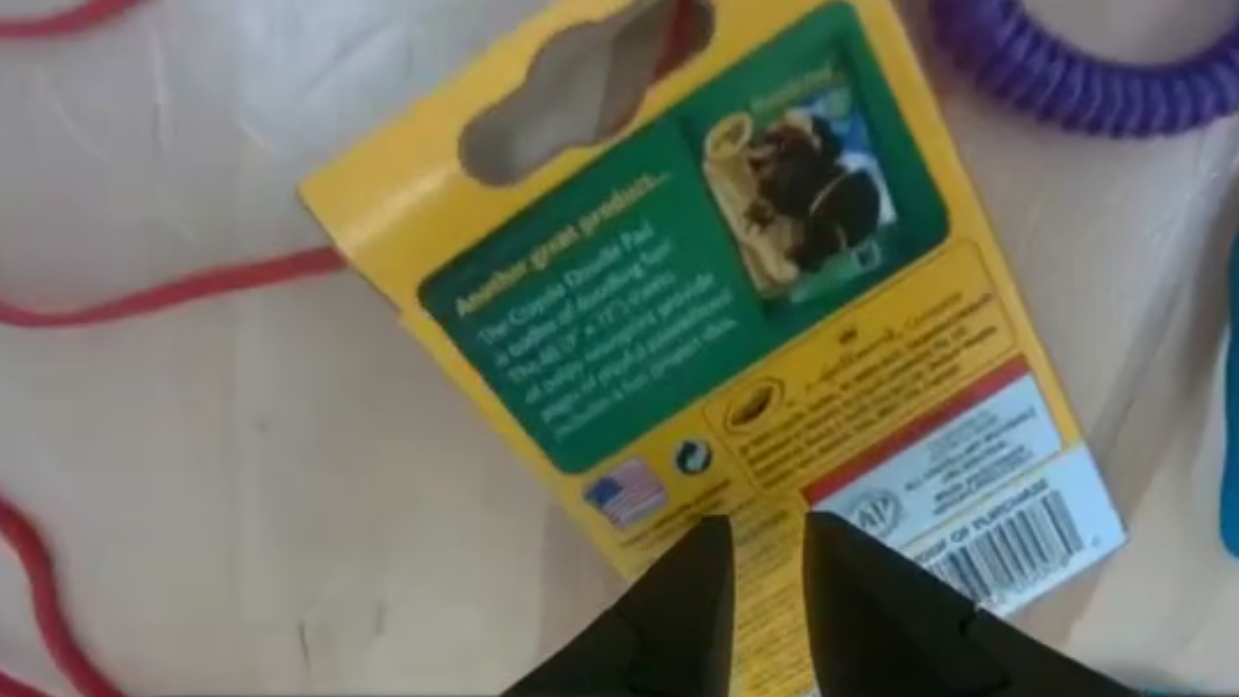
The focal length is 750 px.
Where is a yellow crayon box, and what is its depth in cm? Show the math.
Location: (714, 305)
Edges: (548, 482), (967, 179)
Size in the image = √((967 − 548)² + (482 − 179)²) = 517 px
Physical size ≈ 6.4 cm
Depth = focal length × physical size ÷ size in the image = 750 × 6.4 ÷ 517 = 9.3 cm
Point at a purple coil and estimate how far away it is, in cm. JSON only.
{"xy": [1087, 95], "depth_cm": 10.4}
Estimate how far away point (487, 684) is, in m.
0.136
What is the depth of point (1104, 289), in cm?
12.3
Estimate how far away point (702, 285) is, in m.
0.088
